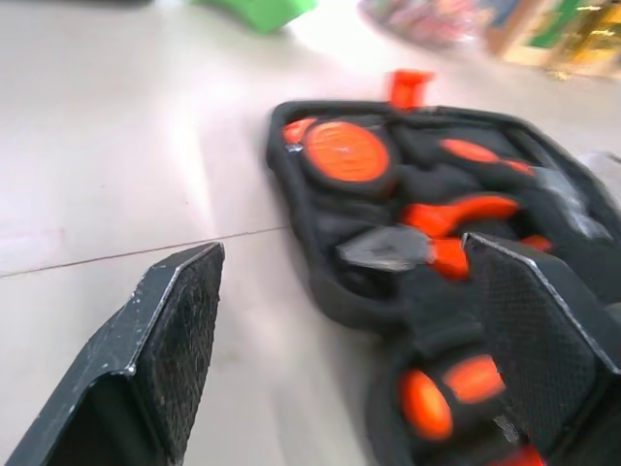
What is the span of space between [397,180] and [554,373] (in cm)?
17.2

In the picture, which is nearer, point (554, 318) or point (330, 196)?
point (554, 318)

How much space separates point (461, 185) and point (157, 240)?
18.4 cm

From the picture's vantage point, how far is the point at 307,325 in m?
0.171

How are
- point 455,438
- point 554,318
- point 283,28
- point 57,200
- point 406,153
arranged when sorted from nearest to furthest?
point 554,318 < point 455,438 < point 57,200 < point 406,153 < point 283,28

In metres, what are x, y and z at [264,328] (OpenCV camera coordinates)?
(-0.021, 0.041, 0.165)

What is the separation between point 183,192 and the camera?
0.654 ft

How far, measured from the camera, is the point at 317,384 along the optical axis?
0.156m

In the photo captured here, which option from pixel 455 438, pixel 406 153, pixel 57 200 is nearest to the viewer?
pixel 455 438

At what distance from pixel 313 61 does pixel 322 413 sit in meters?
0.281

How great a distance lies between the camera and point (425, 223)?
8.30 inches

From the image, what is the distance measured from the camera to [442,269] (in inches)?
7.42

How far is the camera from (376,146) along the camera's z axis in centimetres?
23.6

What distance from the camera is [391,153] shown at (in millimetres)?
237

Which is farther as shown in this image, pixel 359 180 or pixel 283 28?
pixel 283 28

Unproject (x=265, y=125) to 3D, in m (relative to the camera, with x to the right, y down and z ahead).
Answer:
(-0.030, -0.070, 0.248)

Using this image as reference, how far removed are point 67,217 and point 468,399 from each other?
18.6 cm

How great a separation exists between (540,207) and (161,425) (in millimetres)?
248

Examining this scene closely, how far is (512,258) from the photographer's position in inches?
3.06

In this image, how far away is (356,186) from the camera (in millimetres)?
208

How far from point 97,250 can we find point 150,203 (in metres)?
0.035

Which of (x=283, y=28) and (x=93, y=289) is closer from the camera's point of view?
(x=93, y=289)

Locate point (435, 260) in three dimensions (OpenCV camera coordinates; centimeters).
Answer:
(6.1, 1.3, 19.0)
